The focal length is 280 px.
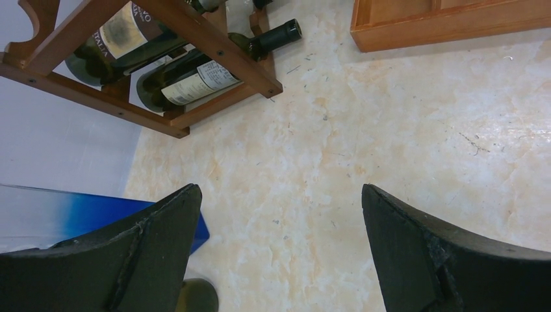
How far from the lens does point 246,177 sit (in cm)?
42.6

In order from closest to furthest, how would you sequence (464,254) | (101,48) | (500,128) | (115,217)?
(464,254) < (500,128) < (115,217) < (101,48)

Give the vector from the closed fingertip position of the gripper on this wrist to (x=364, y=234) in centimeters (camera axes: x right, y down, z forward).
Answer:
(9.5, 7.0, 16.6)

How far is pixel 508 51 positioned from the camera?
28.4 centimetres

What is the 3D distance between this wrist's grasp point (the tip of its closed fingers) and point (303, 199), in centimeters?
22.2

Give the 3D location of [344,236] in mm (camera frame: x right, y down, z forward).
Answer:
(75, 94, 327)

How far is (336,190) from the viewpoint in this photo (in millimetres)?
345

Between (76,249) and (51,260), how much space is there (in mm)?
12

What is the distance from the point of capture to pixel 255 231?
1.292 feet

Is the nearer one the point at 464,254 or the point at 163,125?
the point at 464,254

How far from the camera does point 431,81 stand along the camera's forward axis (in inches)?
12.48

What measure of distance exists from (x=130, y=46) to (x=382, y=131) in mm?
332

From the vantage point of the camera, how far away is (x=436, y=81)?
31.4 centimetres

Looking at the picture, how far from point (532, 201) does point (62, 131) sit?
695 mm

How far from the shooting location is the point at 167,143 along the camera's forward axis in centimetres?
55.1

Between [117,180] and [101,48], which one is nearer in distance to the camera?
[101,48]

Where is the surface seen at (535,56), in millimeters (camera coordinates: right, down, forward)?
(249, -97, 272)

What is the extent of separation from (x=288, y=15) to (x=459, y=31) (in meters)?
0.26

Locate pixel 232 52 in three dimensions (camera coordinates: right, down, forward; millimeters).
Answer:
(-58, -124, 338)

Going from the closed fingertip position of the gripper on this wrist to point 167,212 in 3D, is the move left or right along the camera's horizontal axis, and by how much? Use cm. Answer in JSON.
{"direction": "left", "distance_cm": 4.3}

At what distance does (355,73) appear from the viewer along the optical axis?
37.1cm

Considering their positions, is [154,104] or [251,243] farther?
[154,104]

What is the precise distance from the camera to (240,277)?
1.274 feet

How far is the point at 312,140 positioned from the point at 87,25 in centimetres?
28.0

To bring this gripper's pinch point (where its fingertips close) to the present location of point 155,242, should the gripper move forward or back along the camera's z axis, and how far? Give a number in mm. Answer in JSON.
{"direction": "back", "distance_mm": 53}

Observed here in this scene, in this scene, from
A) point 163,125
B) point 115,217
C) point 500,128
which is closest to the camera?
point 500,128

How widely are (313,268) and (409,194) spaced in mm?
141
